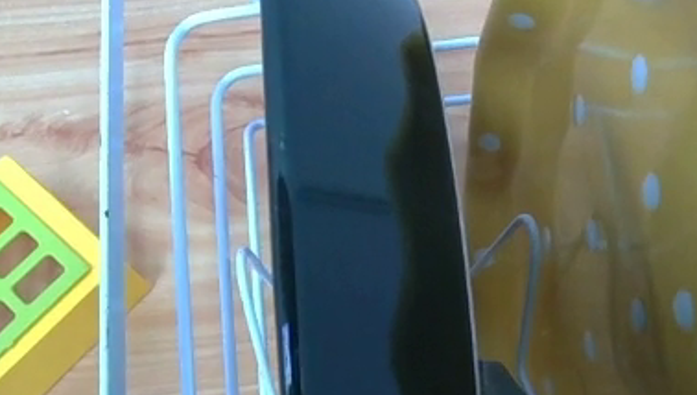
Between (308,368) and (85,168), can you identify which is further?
(85,168)

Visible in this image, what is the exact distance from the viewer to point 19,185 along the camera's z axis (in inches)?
11.86

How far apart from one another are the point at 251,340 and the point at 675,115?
7.71 inches

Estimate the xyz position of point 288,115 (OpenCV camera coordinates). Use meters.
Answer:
(-0.007, -0.010, 0.097)

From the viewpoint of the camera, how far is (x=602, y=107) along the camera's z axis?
0.178 metres

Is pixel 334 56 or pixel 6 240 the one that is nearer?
pixel 334 56

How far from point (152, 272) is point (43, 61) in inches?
4.47

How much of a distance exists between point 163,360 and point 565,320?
162mm

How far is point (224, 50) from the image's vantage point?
357mm

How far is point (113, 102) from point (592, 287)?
130 millimetres

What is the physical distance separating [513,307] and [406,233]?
0.135m

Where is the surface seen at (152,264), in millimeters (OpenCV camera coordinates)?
(-75, 27, 318)

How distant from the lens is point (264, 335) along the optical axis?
0.293 meters

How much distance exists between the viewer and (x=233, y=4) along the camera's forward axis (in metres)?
0.367

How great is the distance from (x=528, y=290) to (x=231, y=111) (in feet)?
0.554

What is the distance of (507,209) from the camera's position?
0.762ft

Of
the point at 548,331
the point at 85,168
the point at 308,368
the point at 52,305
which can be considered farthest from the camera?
the point at 85,168

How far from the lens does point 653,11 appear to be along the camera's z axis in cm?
15.2

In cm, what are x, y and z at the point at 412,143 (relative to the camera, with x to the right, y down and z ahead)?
(0.9, -0.7, 10.6)

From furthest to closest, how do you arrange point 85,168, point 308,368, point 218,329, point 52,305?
point 85,168
point 218,329
point 52,305
point 308,368

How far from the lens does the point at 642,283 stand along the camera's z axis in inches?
6.31

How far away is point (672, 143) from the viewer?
0.146 meters

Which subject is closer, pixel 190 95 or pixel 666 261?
pixel 666 261
